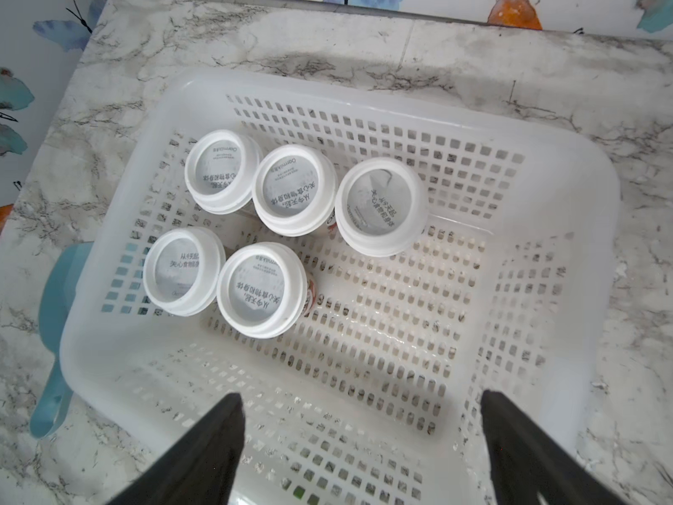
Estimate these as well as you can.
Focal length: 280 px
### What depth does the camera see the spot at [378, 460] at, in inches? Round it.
9 inches.

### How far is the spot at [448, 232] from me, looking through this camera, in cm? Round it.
26 centimetres.

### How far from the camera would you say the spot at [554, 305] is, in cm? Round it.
16 centimetres.

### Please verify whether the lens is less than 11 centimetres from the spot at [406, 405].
No.

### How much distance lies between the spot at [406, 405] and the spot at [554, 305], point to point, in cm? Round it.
15 centimetres.

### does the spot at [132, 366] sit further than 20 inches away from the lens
No.

